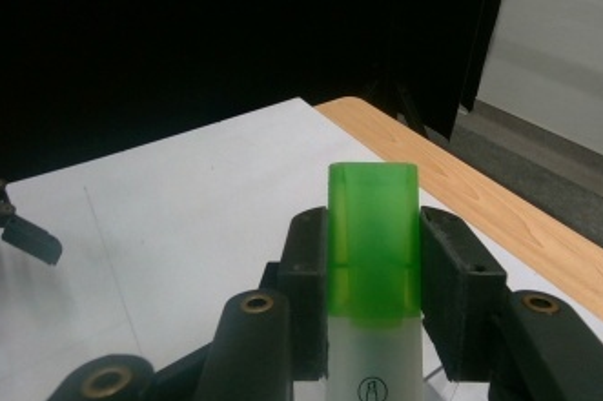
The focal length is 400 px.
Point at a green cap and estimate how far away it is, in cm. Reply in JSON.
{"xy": [372, 186], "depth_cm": 9.0}
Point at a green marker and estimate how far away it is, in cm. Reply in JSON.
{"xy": [374, 316], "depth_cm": 8.3}
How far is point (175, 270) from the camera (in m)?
0.340
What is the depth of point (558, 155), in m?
1.576
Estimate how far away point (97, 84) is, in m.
0.775
